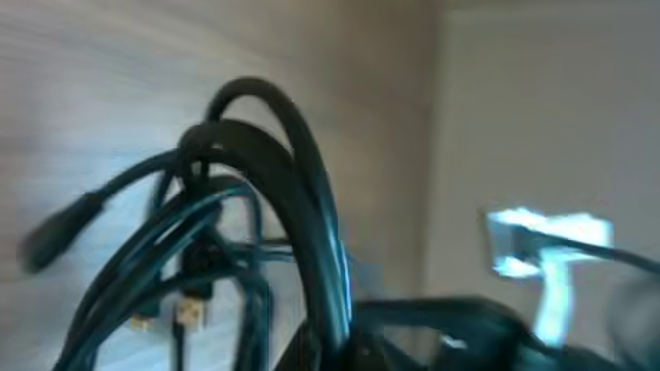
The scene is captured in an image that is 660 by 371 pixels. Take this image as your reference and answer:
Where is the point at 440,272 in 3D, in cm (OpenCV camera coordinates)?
(21.6, 16.9, 90.6)

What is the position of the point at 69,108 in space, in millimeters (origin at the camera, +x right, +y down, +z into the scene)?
(-143, -42, 257)

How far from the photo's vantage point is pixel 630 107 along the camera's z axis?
771 millimetres

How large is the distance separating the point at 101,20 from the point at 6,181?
0.338 ft

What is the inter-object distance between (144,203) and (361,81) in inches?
13.26

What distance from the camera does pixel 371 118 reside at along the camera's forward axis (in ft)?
1.985

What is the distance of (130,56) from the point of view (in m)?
0.285

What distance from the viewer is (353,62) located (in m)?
0.544

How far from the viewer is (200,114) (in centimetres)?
34.1

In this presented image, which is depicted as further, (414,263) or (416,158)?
(414,263)

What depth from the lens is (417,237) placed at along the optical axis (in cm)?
83.3

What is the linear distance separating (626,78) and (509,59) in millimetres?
196

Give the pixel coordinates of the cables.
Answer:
(318, 206)

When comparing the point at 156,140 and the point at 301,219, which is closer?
the point at 301,219

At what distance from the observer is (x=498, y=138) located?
867 mm

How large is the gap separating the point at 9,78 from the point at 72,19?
0.157ft

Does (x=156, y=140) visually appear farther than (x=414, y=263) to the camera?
No

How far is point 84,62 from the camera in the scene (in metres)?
0.260
